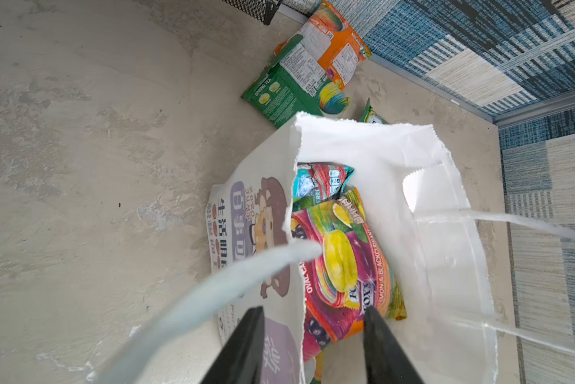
Prompt: Along the approach direction, how far must the gripper still advance to reach the bag at [405, 177], in cm?
Response: 17.7 centimetres in the pointing direction.

Prompt: Along the approach direction, how far must the gripper still advance to reach the green packet at [293, 88], in cm?
Response: 37.7 centimetres in the pointing direction.

Prompt: My fingers vs the bag at [405, 177]: how far apart, left to right, in cm?
Response: 9.8 centimetres to the right to line up with the bag at [405, 177].

